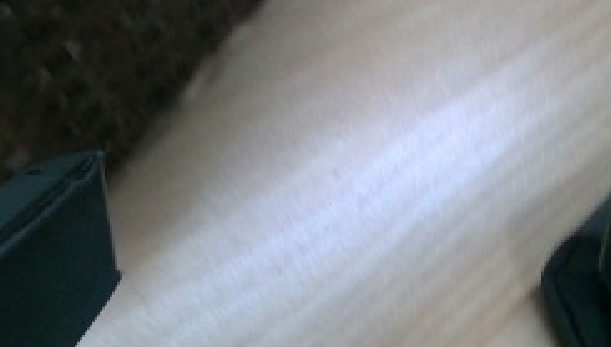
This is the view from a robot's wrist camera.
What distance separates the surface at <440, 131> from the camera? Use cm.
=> 19.8 cm.
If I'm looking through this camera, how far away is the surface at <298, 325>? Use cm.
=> 16.7 cm.
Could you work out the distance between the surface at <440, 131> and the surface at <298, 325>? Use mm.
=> 87 mm.
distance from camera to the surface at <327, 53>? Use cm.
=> 21.1 cm.
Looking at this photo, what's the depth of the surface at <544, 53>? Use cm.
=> 21.4 cm.
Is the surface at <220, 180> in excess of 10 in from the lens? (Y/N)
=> N.
